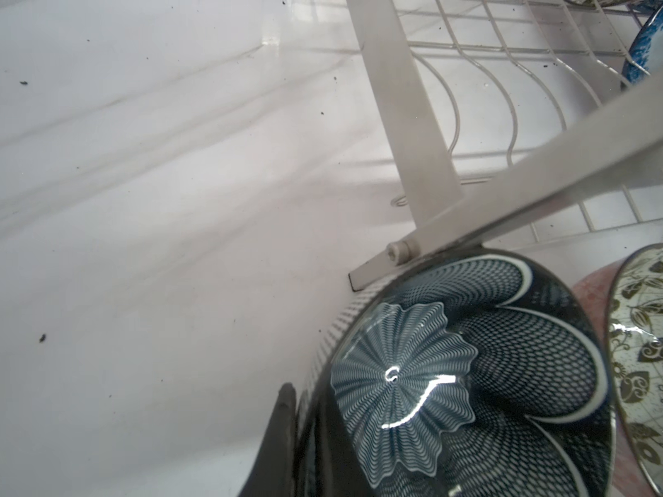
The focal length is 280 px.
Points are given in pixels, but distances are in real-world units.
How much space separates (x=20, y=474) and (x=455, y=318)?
0.18 meters

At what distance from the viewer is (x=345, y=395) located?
11.4cm

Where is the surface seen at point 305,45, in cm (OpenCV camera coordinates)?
(-1.9, -13.1, 18.8)

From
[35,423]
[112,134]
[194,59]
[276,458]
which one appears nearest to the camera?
[276,458]

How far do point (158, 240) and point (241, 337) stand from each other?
61mm

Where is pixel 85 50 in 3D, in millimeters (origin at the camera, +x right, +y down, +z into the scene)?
(-140, -106, 144)

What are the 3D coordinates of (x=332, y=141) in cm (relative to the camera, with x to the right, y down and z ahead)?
(0.0, -6.3, 17.4)

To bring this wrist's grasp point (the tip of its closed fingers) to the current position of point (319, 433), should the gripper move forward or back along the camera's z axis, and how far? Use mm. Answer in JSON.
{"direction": "back", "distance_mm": 21}

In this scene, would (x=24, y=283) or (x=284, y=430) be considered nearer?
(x=284, y=430)

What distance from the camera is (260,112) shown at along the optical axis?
0.541 ft

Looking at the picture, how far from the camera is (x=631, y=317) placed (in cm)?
18.3

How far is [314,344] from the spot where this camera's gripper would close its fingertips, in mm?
48

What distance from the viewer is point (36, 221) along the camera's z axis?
0.12m

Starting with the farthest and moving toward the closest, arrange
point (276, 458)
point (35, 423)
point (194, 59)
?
point (194, 59) → point (35, 423) → point (276, 458)

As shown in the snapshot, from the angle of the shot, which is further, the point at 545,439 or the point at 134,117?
the point at 134,117

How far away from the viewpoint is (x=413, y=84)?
0.11 m

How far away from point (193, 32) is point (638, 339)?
32.2 cm

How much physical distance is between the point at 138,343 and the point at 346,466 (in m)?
0.11

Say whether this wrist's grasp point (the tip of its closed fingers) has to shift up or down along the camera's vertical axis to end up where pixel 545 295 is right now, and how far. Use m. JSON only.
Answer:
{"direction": "up", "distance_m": 0.033}

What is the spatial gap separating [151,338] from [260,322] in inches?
1.93

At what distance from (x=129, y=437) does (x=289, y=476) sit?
94 mm

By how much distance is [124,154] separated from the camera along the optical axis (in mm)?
136

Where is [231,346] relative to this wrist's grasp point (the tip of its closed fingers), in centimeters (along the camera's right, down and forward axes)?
(-3.9, -0.5, 3.6)

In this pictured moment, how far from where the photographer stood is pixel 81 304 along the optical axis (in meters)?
0.12

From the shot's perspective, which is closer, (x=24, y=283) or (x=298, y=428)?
(x=298, y=428)

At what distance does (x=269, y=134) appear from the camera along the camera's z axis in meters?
0.16

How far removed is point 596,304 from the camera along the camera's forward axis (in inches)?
5.16
